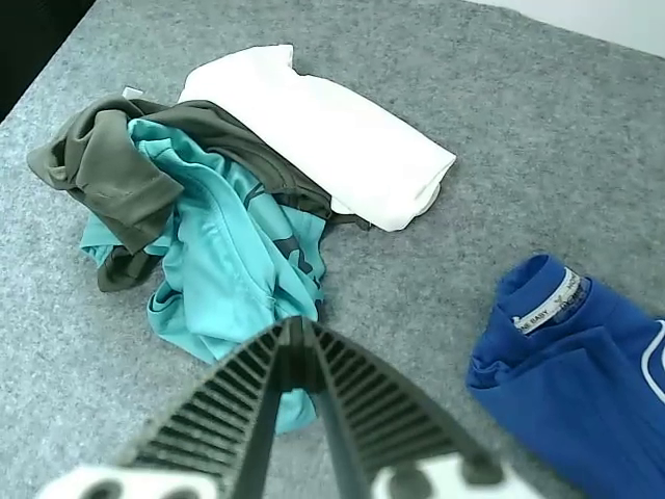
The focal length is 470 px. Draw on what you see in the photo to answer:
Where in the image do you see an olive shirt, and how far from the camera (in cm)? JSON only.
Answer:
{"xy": [114, 172], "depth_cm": 27.1}

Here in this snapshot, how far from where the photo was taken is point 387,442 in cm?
8.5

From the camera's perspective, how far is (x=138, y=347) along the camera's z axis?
1.146 ft

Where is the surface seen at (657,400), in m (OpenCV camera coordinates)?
(0.210, 0.097, 0.302)

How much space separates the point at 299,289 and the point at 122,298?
0.493 feet

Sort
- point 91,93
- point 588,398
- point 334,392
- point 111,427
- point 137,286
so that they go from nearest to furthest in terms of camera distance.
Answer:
point 334,392, point 588,398, point 111,427, point 137,286, point 91,93

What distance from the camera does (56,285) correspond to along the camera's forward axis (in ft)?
1.22

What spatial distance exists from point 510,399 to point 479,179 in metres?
0.17

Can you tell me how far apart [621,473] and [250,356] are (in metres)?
0.27

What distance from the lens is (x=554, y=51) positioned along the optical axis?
0.41 meters

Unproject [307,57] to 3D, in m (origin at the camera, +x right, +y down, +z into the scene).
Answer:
(-0.021, -0.173, 0.421)

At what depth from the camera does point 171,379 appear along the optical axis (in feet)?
1.11

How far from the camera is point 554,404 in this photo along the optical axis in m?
0.30

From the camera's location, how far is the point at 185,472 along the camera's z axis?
0.08 metres

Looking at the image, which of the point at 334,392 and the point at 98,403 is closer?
the point at 334,392

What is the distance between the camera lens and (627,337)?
0.31 m

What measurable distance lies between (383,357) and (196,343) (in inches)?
5.24

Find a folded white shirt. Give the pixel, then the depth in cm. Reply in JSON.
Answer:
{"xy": [333, 136], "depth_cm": 33.4}

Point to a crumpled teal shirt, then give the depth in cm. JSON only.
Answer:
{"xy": [224, 251], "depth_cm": 32.4}

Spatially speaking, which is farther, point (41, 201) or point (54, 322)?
point (41, 201)
